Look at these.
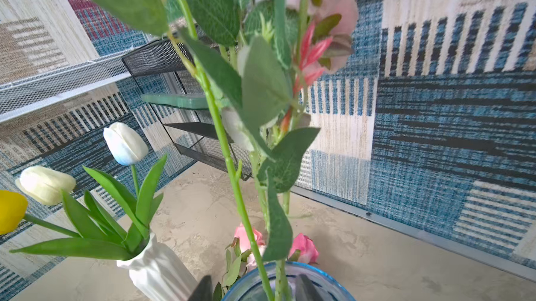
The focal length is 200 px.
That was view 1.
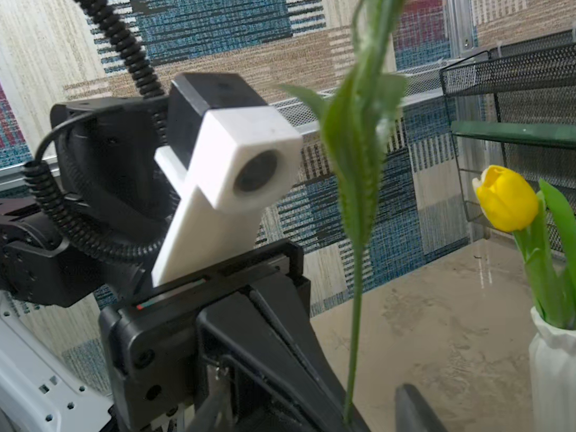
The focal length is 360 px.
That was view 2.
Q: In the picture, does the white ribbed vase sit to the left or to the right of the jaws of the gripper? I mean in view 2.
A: right
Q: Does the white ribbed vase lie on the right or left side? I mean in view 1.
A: left
